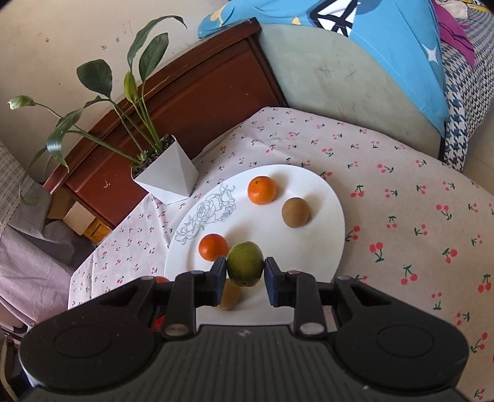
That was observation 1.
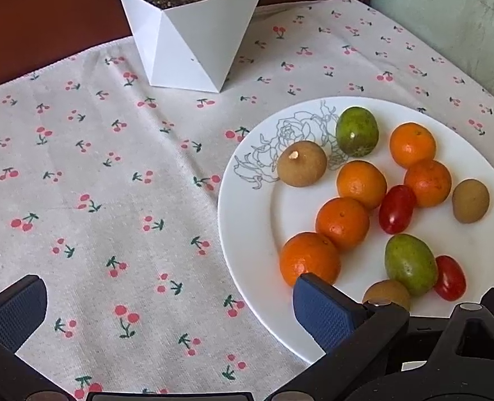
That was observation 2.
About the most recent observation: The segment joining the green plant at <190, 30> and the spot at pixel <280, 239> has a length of 0.15 m.
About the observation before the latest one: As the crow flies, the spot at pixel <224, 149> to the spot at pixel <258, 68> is 0.18 m.
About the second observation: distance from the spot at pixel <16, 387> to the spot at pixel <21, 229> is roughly 0.19 m
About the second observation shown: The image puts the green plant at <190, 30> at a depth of 0.26 m.
